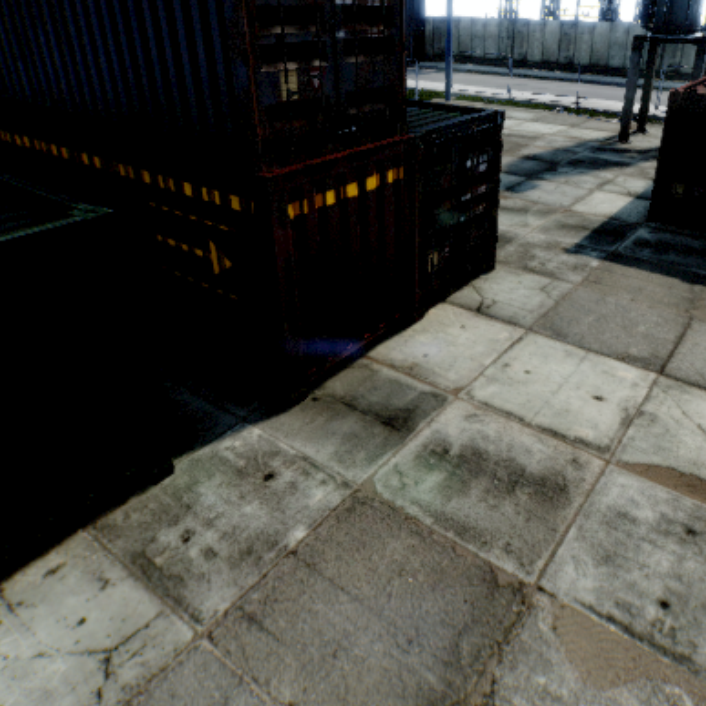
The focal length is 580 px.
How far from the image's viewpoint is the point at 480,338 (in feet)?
29.1

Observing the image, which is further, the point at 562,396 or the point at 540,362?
the point at 540,362

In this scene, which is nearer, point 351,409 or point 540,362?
point 351,409

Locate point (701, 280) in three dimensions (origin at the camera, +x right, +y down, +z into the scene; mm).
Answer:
(6555, -1352, 10069)

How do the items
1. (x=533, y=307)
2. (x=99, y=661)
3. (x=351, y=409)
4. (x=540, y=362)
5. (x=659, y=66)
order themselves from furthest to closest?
(x=659, y=66) > (x=533, y=307) > (x=540, y=362) > (x=351, y=409) > (x=99, y=661)

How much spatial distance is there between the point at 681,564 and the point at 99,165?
28.5 feet

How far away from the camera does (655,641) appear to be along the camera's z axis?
191 inches

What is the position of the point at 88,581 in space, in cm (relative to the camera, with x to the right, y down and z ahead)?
(-228, 196, 595)

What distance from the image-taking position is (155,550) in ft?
20.2

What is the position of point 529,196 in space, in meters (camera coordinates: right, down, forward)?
(4.71, -4.18, 14.60)

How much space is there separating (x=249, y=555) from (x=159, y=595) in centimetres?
78

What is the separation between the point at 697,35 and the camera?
17.3m

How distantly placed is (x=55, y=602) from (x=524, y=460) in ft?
15.2

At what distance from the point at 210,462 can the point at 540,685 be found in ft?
13.3

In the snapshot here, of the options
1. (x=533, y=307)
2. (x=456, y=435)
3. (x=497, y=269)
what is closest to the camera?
(x=456, y=435)

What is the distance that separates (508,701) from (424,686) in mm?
637

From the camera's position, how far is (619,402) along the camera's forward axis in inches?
289

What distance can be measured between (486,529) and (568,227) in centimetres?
889

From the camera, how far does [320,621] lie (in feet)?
17.6

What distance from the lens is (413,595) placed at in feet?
17.9

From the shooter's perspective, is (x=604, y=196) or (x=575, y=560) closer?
(x=575, y=560)

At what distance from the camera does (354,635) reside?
521 centimetres

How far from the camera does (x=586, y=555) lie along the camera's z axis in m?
5.57
